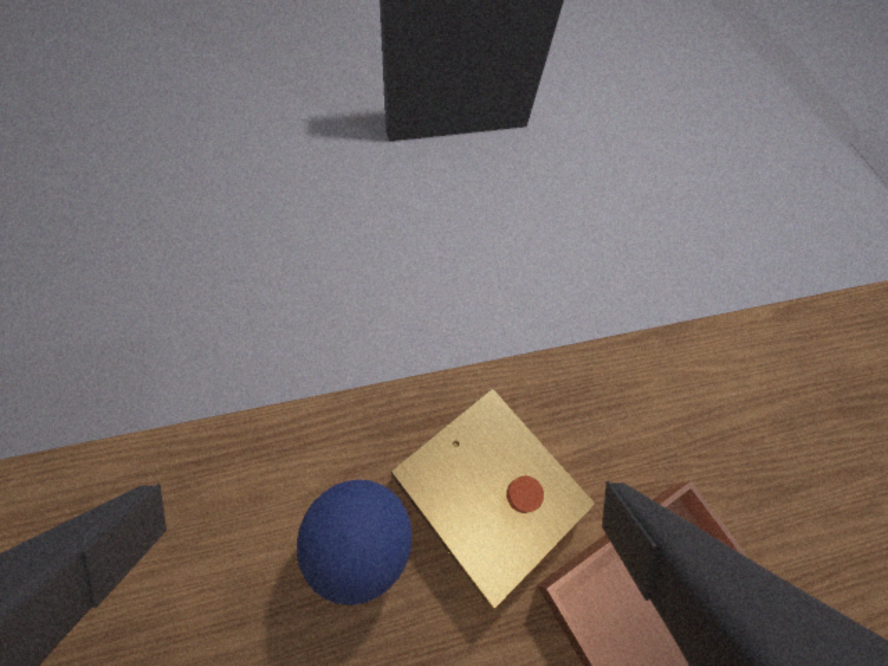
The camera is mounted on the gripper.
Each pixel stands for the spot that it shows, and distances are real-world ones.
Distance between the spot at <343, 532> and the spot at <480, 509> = 9.1 cm
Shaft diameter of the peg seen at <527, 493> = 2.2 cm
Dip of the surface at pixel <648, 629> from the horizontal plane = 0 degrees
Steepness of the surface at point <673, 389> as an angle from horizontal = 0 degrees
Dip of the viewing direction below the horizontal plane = 64 degrees
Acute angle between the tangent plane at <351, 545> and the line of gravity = 83 degrees
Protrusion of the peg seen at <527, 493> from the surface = 1.1 cm
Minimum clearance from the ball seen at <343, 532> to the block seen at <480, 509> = 0.7 cm
